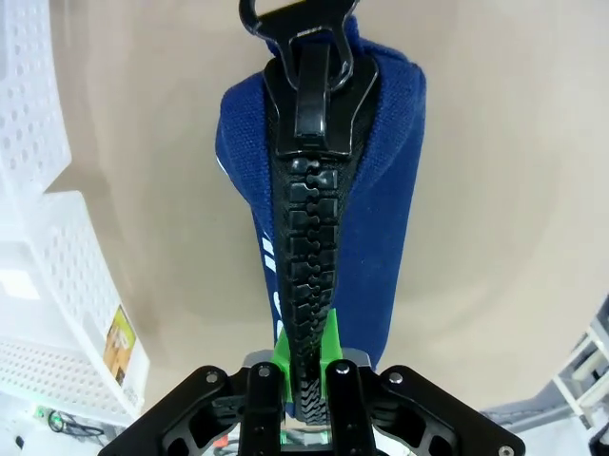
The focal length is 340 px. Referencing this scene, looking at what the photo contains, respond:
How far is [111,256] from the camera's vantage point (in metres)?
0.24

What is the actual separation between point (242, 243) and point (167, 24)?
147 mm

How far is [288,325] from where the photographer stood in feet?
0.35

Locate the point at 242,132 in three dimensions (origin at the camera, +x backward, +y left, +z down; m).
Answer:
(-0.092, 0.018, -0.028)

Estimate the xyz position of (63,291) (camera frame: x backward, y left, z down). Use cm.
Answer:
(-17.1, 14.7, 3.5)

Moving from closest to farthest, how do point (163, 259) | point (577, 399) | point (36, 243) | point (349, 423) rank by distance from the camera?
point (349, 423)
point (36, 243)
point (163, 259)
point (577, 399)

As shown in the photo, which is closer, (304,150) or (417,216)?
(304,150)

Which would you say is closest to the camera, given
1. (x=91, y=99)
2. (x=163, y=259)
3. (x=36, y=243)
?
(x=36, y=243)

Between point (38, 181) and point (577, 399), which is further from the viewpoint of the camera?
point (577, 399)

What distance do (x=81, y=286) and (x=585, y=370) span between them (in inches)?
105.64

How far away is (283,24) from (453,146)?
146mm

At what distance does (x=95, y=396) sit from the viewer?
0.880ft

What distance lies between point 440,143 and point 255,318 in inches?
7.47

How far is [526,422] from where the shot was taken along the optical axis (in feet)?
7.43

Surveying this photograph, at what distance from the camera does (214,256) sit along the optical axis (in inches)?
9.34

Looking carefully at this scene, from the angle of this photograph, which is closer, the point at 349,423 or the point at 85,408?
the point at 349,423

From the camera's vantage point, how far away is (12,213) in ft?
0.43

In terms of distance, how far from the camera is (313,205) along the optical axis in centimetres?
8.8

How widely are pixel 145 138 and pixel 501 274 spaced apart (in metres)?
0.28

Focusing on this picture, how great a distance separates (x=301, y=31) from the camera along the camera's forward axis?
0.08 metres

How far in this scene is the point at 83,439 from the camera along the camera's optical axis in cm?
74.9

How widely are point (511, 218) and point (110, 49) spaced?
28.6 centimetres

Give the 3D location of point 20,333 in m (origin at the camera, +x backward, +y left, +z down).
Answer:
(-0.299, 0.341, 0.120)
